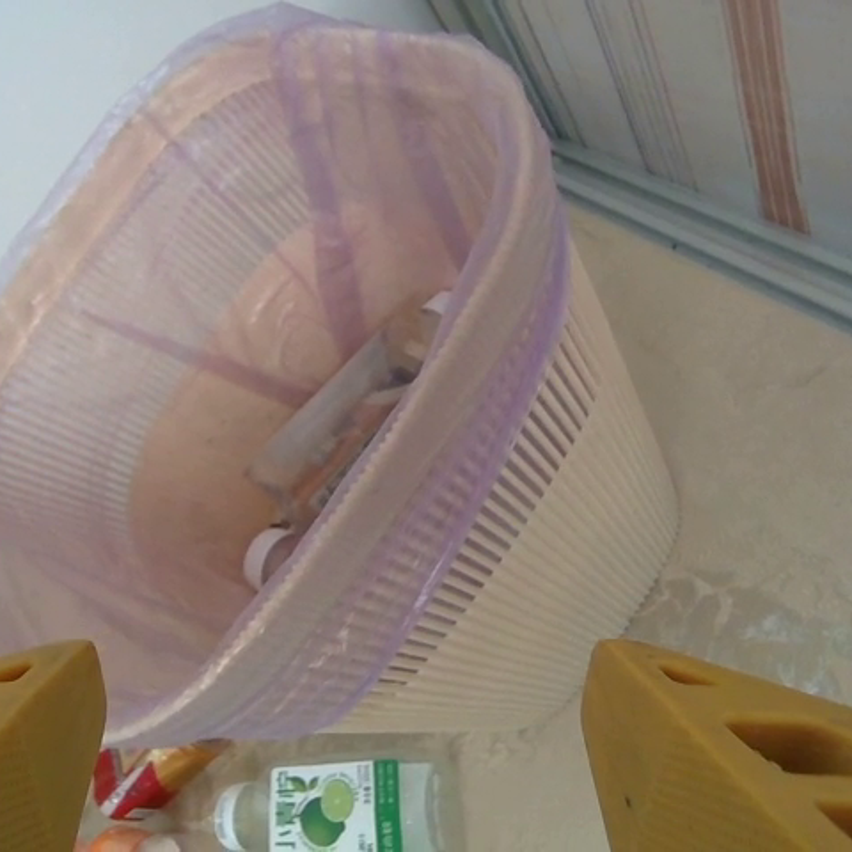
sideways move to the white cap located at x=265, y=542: left by 4.6 centimeters
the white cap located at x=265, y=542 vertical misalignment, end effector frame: down by 16.9 centimeters
